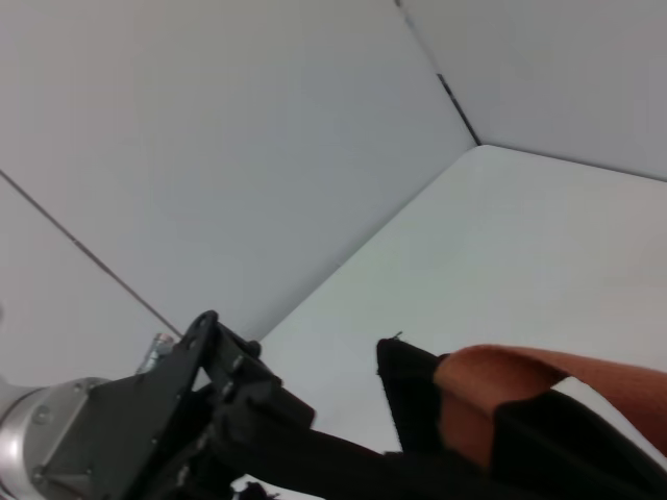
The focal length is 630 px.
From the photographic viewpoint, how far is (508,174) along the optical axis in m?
0.704

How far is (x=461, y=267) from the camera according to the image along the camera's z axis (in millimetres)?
629

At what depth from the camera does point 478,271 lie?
0.607 m

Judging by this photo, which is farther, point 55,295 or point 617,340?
point 55,295

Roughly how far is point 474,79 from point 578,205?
0.706 ft

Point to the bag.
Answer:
(543, 447)

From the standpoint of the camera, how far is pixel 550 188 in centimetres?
63.7

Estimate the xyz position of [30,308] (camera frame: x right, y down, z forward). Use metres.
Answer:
(-0.320, 0.059, 0.659)

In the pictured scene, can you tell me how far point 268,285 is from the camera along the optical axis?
0.775m

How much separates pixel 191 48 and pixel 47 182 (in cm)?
19.8

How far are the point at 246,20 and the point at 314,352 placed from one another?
0.359 metres

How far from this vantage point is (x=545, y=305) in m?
0.522

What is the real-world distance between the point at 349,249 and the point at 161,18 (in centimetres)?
34.9

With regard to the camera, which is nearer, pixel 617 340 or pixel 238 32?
pixel 617 340

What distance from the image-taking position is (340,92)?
0.742m

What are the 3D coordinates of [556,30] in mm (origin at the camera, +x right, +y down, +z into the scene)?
(186, -191, 551)

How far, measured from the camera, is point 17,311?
0.653 m

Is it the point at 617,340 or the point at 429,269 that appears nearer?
the point at 617,340
